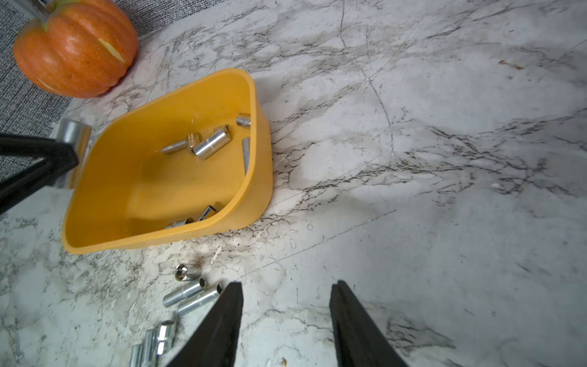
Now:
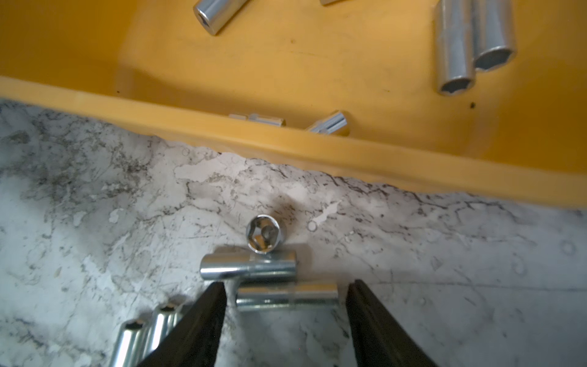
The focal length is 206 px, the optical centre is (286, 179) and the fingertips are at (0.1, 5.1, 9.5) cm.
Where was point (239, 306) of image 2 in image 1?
[180, 312]
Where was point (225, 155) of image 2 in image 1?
[173, 243]
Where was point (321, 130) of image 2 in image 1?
[205, 216]
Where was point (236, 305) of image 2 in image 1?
[179, 312]
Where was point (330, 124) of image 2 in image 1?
[207, 212]
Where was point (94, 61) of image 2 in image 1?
[113, 224]
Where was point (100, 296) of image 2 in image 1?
[125, 340]
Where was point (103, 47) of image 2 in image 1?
[117, 216]
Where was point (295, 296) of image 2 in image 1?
[201, 299]
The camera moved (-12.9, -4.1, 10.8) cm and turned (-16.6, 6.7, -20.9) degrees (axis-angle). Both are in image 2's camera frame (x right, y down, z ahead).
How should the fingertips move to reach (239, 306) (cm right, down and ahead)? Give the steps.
Match in image 1: (180, 312)
Lens distortion: small
Without the rotation = (180, 312) rotated by (16.6, -6.7, 20.9) degrees = (132, 200)
Shift in x = 132 - 239 = -107 px
Pixels from centre = 132 - 286 = -154 px
Depth = (focal length * move right - pixels from centre * move ahead) / shift = (206 * (-12.9) - (-154) * 10.8) / (-107) = (-2657.4 - (-1663.2)) / (-107) = -994.2 / (-107) = 9.3 cm
Right of the camera ≈ -2.1 cm
Down from the camera ≈ 5.4 cm
From the fingertips = (right, down, depth) - fingertips = (-2.1, 5.4, 9.3) - (0.1, 5.1, 9.5) = (-2.2, 0.3, -0.2) cm
Would the fingertips close on that exact spot? maybe
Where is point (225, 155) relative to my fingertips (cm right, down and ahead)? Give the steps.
Match in image 1: (173, 243)
Lens distortion: small
Without the rotation = (173, 243) rotated by (16.6, -6.7, 20.9) degrees = (136, 134)
Shift in x = 136 - 225 = -89 px
Pixels from centre = 136 - 286 = -150 px
Depth = (focal length * move right - pixels from centre * move ahead) / shift = (206 * (-12.9) - (-150) * 10.8) / (-89) = (-2657.4 - (-1620)) / (-89) = -1037.4 / (-89) = 11.7 cm
Right of the camera = (x - centre x) * depth / focal length = (225 - 286) * 11.7 / 206 = -3.5 cm
Down from the camera = (y - centre y) * depth / focal length = (155 - 179) * 11.7 / 206 = -1.4 cm
From the fingertips = (right, down, depth) - fingertips = (-3.5, -1.4, 11.7) - (0.1, 5.1, 9.5) = (-3.6, -6.5, 2.2) cm
Would the fingertips close on that exact spot? no
